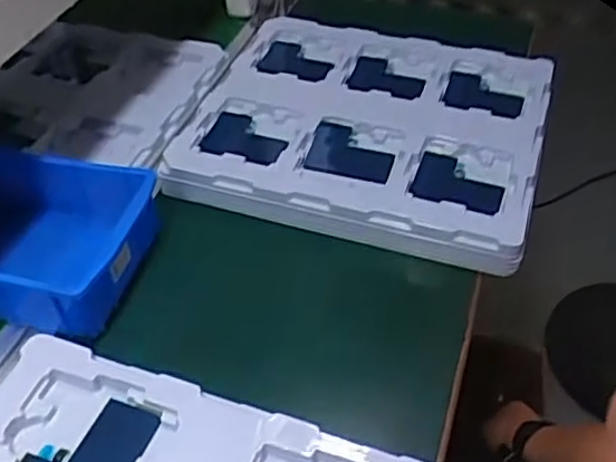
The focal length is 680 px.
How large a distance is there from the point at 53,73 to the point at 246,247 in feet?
1.12

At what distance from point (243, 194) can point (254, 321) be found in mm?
122

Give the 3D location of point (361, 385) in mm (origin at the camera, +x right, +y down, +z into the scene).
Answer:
(50, 146, 640)

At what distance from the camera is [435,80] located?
0.68 m

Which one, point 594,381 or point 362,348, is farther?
point 594,381

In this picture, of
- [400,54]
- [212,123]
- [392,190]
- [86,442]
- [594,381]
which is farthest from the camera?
[594,381]

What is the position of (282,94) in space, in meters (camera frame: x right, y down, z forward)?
(-0.025, -0.136, 0.676)

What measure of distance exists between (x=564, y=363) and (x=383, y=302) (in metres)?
0.80

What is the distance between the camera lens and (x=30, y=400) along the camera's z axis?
1.319 feet

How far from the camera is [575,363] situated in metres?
1.28

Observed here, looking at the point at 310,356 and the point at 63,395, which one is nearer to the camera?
the point at 63,395

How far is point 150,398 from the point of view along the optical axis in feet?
1.30

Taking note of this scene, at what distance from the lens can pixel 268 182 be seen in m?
0.58

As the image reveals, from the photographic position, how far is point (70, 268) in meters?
0.59

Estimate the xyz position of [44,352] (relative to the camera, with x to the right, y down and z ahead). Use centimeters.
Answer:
(-16.2, 7.4, 41.7)

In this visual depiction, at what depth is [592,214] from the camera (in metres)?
1.14

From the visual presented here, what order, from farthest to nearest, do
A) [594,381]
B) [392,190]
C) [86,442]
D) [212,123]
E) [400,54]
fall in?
[594,381], [400,54], [212,123], [392,190], [86,442]

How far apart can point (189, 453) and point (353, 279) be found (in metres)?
0.26

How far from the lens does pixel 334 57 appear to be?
2.336 ft

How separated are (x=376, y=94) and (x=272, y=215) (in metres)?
0.17

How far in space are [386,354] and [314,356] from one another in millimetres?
68

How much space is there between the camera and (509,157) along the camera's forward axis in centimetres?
59.4

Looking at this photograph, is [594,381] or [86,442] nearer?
[86,442]
